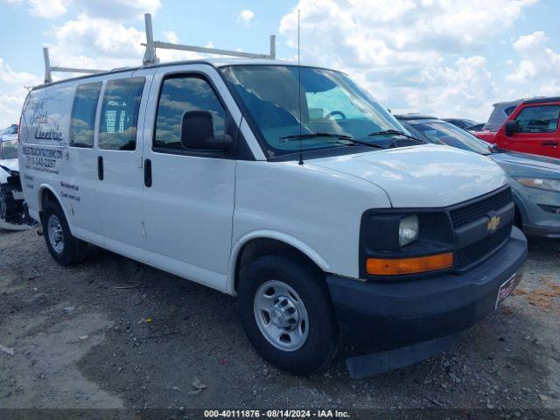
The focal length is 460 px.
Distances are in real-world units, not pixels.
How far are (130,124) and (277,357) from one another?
2.36 meters

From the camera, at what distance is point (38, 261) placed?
19.7 feet

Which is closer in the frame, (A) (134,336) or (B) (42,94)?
(A) (134,336)

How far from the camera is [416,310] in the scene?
8.25 ft

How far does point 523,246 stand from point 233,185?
2.17 meters

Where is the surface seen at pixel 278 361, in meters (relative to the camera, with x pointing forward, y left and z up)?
(3.13, 0.01, -1.03)

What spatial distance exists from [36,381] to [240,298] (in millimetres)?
1559

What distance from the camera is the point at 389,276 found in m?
2.59

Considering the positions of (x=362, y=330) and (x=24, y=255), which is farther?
(x=24, y=255)

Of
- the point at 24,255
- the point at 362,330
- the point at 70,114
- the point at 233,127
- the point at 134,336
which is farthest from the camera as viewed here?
the point at 24,255

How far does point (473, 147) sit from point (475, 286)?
4245 mm

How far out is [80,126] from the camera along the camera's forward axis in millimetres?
4832

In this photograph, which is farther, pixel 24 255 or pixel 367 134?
pixel 24 255

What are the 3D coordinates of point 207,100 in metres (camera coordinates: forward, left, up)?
(3.43, 0.54, 0.82)

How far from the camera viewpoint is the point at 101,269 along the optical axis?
18.2ft

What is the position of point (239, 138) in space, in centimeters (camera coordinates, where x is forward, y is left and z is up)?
(314, 28, 49)

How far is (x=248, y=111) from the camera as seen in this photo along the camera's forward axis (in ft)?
10.4

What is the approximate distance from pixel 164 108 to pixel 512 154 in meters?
4.78

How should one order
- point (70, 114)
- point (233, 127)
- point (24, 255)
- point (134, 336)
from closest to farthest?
1. point (233, 127)
2. point (134, 336)
3. point (70, 114)
4. point (24, 255)

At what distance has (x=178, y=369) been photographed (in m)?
3.32

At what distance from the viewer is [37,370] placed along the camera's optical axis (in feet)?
11.2

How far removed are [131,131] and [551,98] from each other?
693 cm

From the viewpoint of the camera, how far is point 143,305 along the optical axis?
4.42 metres
